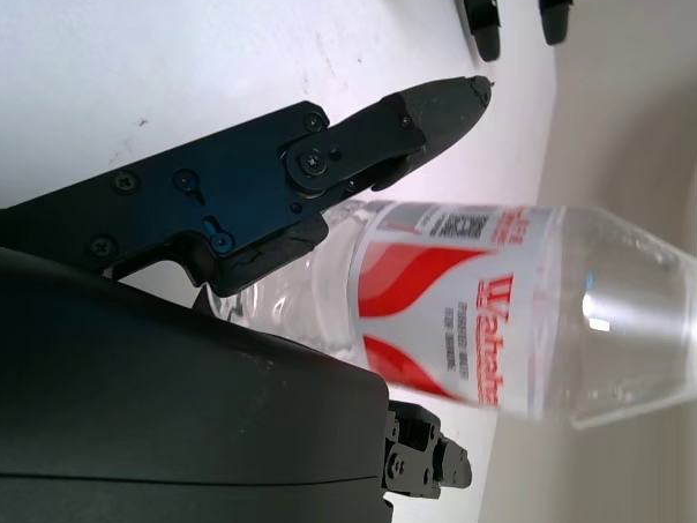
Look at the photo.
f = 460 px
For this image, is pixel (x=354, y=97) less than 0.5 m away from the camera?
yep

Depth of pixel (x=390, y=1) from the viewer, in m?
0.27 m

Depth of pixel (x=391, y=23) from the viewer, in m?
0.28 m

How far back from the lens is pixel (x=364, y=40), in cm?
25 cm

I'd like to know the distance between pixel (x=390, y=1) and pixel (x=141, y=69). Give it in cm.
18 cm

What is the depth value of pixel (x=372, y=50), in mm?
261 mm

